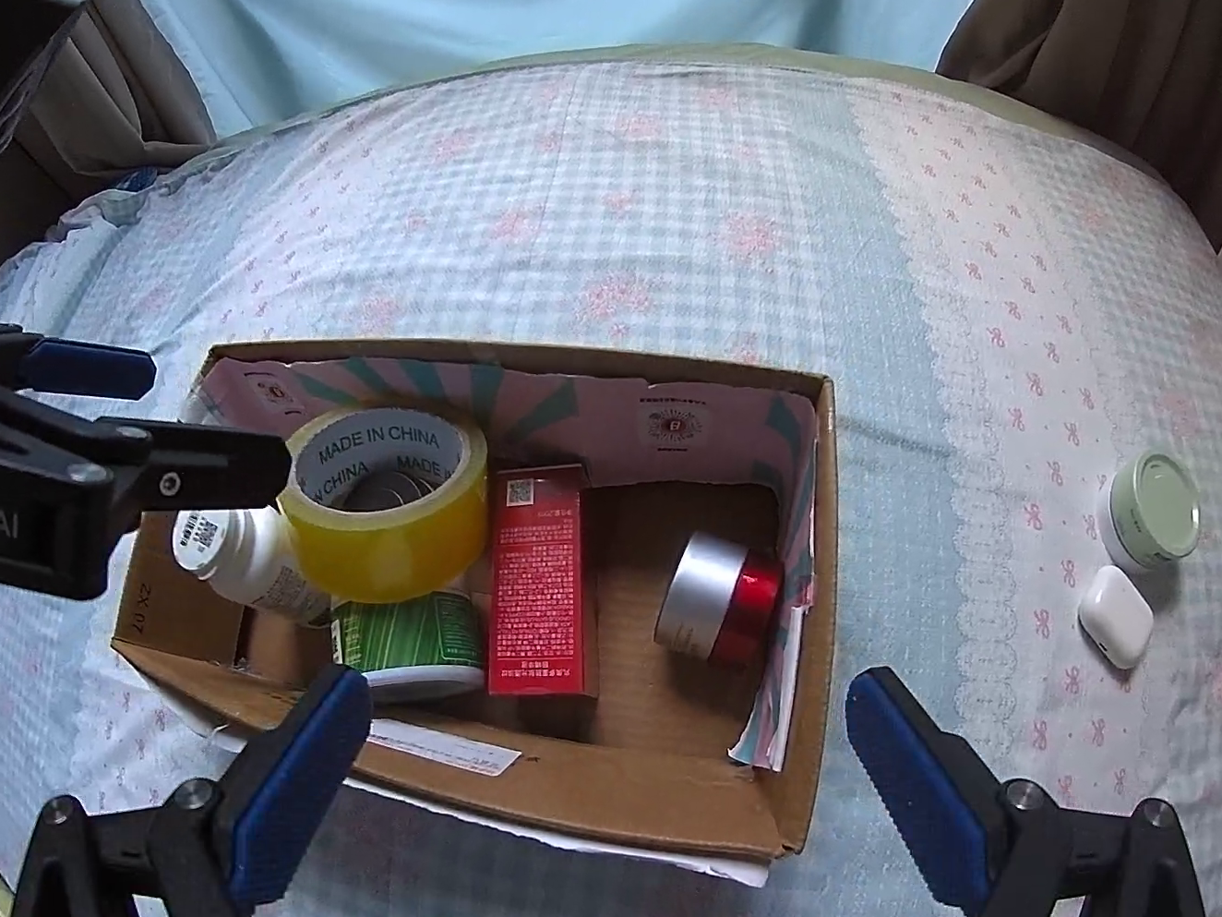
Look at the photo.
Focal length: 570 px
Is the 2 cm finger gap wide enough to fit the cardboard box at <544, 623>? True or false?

False.

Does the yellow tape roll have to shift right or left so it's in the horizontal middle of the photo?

right

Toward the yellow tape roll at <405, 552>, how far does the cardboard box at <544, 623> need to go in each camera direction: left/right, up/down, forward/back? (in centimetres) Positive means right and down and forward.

[-5.0, -3.1, -2.9]

